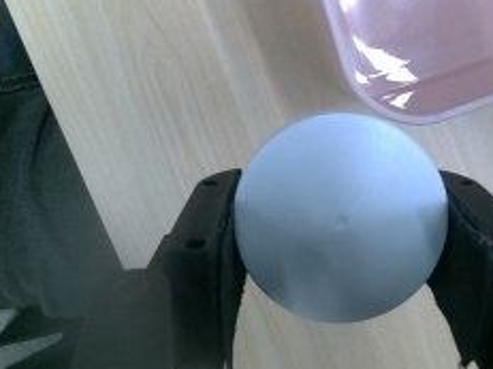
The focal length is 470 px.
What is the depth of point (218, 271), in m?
0.075
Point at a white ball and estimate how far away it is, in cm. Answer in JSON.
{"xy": [340, 195], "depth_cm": 8.6}
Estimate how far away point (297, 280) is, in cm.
8.8
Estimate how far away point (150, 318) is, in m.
0.062
